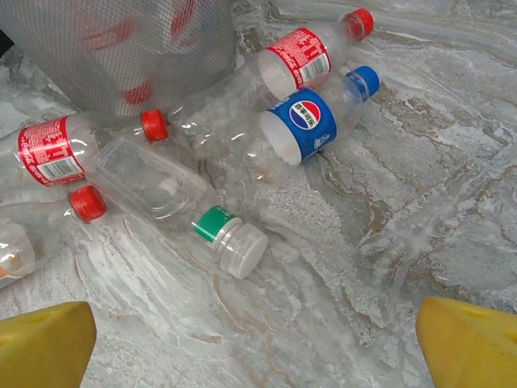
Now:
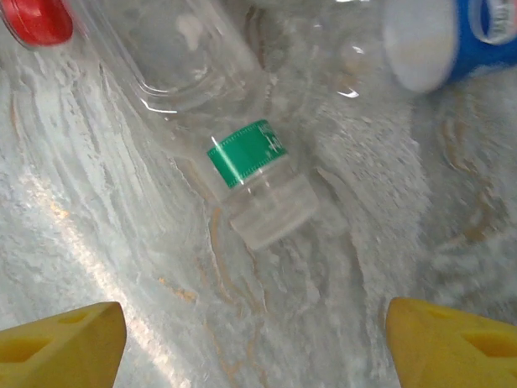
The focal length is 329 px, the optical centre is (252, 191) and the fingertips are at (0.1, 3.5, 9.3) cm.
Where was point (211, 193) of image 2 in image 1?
[208, 267]
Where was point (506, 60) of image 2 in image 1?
[328, 132]
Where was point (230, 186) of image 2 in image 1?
[210, 242]
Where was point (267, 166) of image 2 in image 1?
[226, 225]
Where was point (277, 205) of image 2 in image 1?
[237, 242]
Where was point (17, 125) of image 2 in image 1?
[80, 275]
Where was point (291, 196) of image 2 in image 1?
[244, 234]
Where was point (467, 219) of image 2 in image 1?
[368, 219]
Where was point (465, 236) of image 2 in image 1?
[372, 229]
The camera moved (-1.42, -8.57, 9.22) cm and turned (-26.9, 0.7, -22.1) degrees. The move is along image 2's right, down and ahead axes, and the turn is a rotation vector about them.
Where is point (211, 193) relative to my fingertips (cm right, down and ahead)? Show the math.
In image 1: (208, 267)
Lens distortion: small
Without the rotation = (208, 267) rotated by (26.9, -0.7, 22.1) degrees = (208, 90)
Shift in y = 90 − 193 = -103 px
Pixels from centre = 90 − 191 = -101 px
Depth = (focal length × move down − pixels from centre × move ahead) / shift = (329 × (-8.57) − (-101) × 9.22) / (-103) = (-2819.53 − (-931.22)) / (-103) = -1888.31 / (-103) = 18.3 cm
Right of the camera = (x − centre x) × depth / focal length = (211 − 252) × 18.3 / 329 = -2.3 cm
Down from the camera = (y − centre y) × depth / focal length = (193 − 191) × 18.3 / 329 = 0.1 cm
From the fingertips = (right, down, depth) − fingertips = (-2.3, 0.1, 18.3) − (0.1, 3.5, 9.3) = (-2.4, -3.4, 9.0) cm
Between the fingers? no
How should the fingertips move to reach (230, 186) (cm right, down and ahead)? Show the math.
In image 1: (210, 242)
Lens distortion: small
Without the rotation = (210, 242) rotated by (26.9, -0.7, 22.1) degrees = (218, 65)
Shift in y = 65 − 186 = -121 px
Pixels from centre = 65 − 191 = -126 px
Depth = (focal length × move down − pixels from centre × move ahead) / shift = (329 × (-8.57) − (-126) × 9.22) / (-121) = (-2819.53 − (-1161.72)) / (-121) = -1657.81 / (-121) = 13.7 cm
Right of the camera = (x − centre x) × depth / focal length = (230 − 252) × 13.7 / 329 = -0.9 cm
Down from the camera = (y − centre y) × depth / focal length = (186 − 191) × 13.7 / 329 = -0.2 cm
From the fingertips = (right, down, depth) − fingertips = (-0.9, -0.2, 13.7) − (0.1, 3.5, 9.3) = (-1.0, -3.7, 4.4) cm
Between the fingers? no
